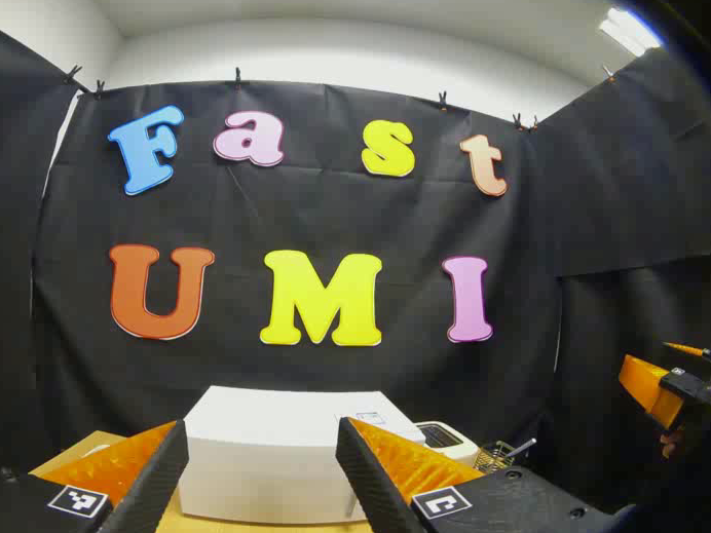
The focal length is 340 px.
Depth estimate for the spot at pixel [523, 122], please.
127.7 cm

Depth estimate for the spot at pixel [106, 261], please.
71.0 cm

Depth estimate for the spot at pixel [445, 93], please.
114.6 cm

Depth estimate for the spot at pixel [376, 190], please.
99.7 cm

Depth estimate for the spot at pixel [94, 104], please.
75.9 cm

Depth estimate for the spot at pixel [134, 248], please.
75.2 cm

